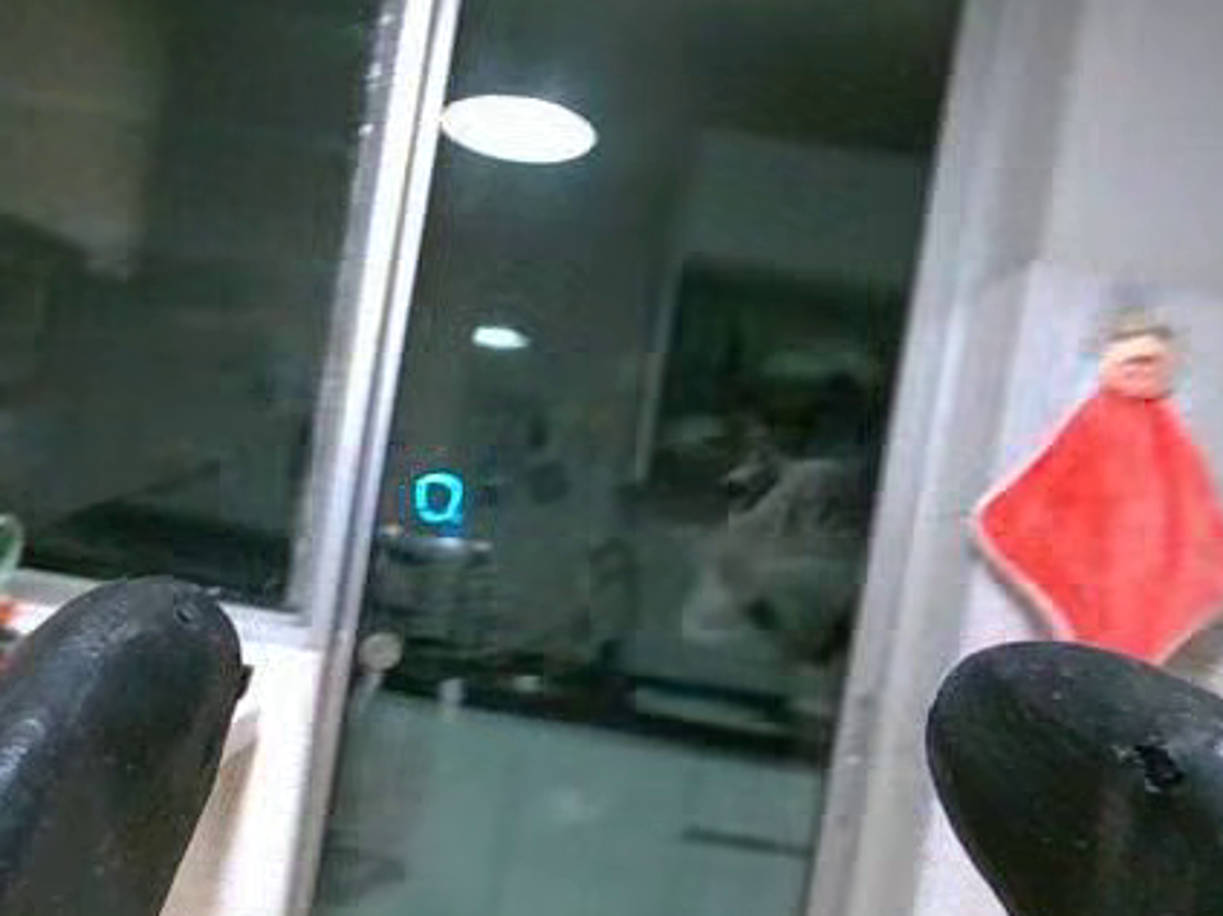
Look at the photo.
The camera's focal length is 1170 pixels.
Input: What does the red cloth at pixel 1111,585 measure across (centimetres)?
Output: 20.0
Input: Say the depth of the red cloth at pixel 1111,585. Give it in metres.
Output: 0.998
